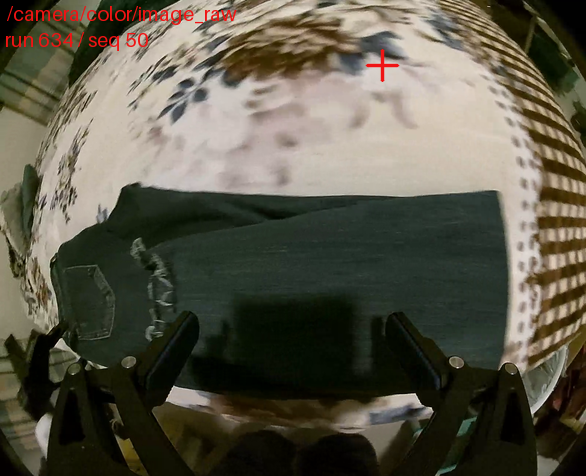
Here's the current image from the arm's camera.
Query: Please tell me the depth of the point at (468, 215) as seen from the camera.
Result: Somewhere near 13.4 centimeters.
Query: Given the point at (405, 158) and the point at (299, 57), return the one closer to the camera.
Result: The point at (405, 158), by the look of it.
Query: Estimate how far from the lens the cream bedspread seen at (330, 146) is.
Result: The camera is 18.0 centimeters from the cream bedspread seen at (330, 146).
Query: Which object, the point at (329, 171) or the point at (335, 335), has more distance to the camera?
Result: The point at (329, 171), I'd say.
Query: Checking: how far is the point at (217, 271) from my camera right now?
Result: It's about 18.4 centimeters away.
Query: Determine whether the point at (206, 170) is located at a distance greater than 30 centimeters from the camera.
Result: no
